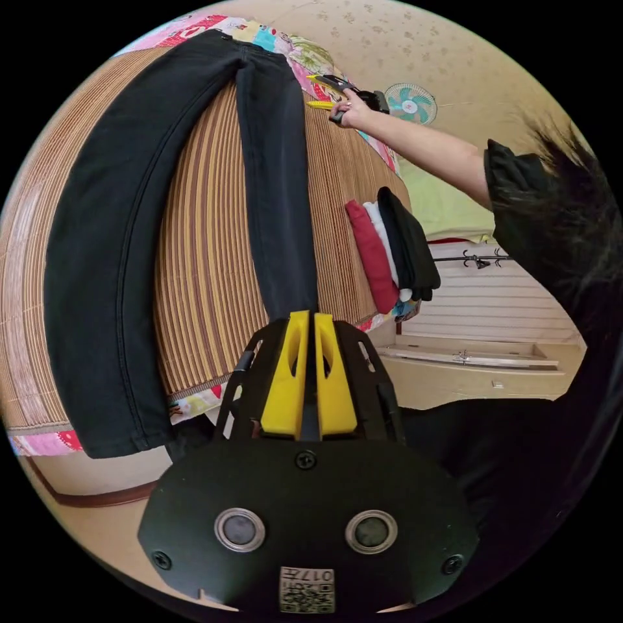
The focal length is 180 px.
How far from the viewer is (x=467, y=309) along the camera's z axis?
183.3cm

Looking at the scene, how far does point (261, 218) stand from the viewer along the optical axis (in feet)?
0.81

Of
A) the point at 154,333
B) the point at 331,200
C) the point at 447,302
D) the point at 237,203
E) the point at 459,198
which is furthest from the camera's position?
the point at 447,302

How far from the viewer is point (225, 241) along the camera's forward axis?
0.22 meters

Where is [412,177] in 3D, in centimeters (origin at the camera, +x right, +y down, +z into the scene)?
(109.1, -157.9, 150.8)

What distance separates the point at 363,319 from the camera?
506 millimetres

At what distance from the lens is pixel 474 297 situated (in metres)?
1.75

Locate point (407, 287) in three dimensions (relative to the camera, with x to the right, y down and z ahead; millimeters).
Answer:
(284, -95, 514)

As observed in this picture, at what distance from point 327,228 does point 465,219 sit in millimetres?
2059

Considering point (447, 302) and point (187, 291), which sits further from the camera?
point (447, 302)

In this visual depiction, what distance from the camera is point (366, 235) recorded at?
471 millimetres

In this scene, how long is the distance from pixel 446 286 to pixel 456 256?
1.379ft

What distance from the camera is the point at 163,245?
163mm

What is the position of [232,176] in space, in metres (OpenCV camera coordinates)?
(-0.128, -0.218, 0.214)

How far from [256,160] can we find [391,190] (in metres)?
0.84

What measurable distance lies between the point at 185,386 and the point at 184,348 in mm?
49

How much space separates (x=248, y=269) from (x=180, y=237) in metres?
0.10

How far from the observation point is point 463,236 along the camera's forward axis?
155.5 centimetres

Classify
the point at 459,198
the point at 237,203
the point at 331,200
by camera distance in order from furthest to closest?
the point at 459,198 > the point at 331,200 > the point at 237,203

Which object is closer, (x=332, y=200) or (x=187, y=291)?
(x=187, y=291)

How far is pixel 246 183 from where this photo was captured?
0.23m

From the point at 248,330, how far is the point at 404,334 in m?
2.78

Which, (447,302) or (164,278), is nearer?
(164,278)
